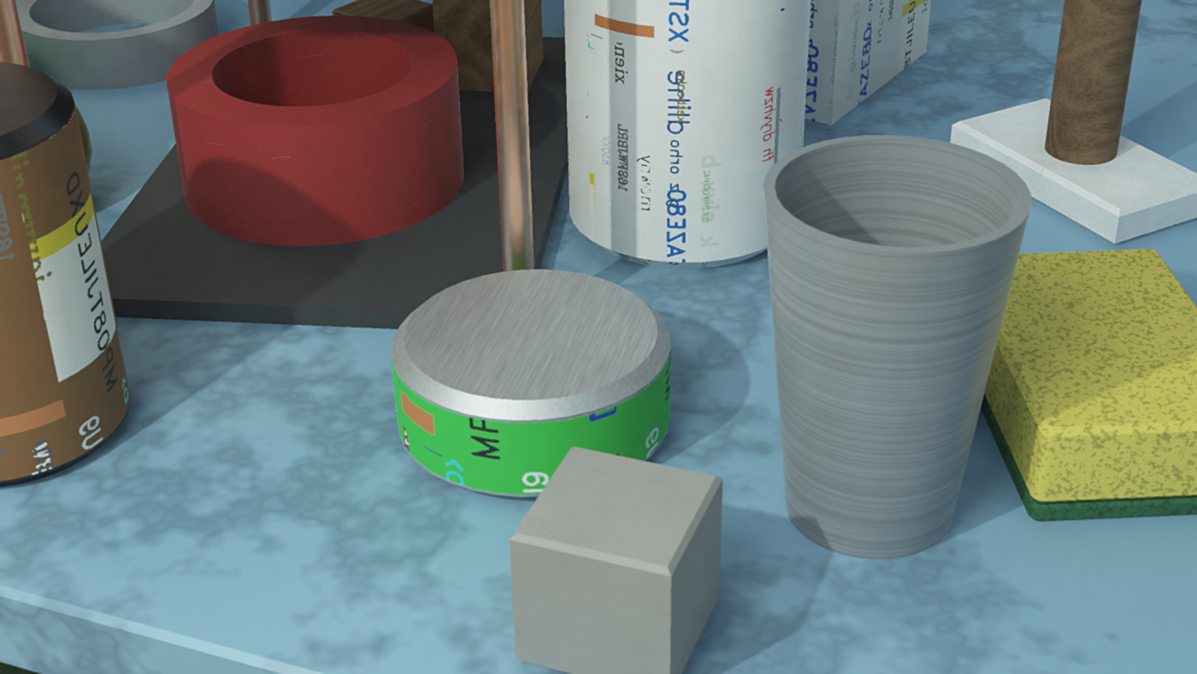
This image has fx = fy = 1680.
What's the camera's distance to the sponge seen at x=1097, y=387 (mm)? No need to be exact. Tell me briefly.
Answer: 485 mm from the camera.
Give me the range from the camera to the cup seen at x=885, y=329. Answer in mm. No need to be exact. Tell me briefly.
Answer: Around 422 mm.
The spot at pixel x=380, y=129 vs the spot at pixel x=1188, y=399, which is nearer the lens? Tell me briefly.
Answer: I'd say the spot at pixel x=1188, y=399.
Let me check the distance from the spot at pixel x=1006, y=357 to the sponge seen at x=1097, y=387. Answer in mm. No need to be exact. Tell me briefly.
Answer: Just about 29 mm.
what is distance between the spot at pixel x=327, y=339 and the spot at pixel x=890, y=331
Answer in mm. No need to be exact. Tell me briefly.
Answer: Close to 226 mm.
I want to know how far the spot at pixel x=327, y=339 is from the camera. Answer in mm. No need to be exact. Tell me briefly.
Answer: I'd estimate 576 mm.
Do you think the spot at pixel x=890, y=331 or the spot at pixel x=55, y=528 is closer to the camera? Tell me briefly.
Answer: The spot at pixel x=890, y=331 is closer to the camera.
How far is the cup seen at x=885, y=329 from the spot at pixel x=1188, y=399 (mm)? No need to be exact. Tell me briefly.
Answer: Straight line: 113 mm.
